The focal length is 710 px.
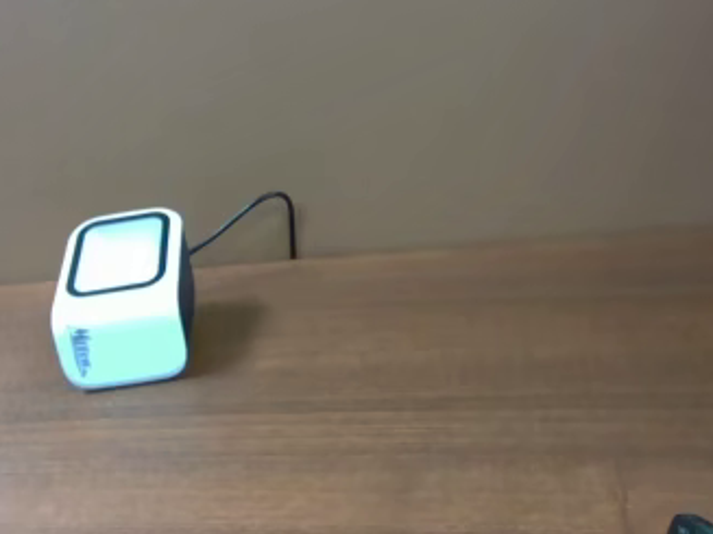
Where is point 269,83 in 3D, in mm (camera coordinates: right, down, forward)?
(-72, -149, 578)

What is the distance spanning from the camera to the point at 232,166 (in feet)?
2.015

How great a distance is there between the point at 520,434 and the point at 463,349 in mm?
95

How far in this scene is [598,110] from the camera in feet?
1.859

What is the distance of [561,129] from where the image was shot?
57.6cm

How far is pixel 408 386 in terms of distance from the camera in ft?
1.468

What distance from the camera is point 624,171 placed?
588 millimetres

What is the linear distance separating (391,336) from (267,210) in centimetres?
19.3

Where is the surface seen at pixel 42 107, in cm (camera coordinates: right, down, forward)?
(-27.3, -13.8, 60.3)

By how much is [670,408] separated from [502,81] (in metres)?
0.283

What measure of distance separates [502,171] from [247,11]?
9.52 inches

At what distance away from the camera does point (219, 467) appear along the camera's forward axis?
0.397m

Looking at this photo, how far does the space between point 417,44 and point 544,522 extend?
36.8 cm

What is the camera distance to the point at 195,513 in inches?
14.32

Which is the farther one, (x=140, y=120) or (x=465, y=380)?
(x=140, y=120)

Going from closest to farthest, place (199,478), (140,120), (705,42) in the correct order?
(199,478)
(705,42)
(140,120)

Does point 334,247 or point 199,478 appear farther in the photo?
point 334,247

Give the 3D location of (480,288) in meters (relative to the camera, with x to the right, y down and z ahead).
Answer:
(0.095, 0.017, 0.552)

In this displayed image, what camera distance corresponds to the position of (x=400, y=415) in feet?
1.378

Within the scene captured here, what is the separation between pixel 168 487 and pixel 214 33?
1.168 ft

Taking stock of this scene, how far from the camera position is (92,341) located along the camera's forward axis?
0.467m

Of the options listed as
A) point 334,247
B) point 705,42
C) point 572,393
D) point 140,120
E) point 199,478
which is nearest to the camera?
point 199,478

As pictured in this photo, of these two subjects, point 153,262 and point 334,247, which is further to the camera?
point 334,247
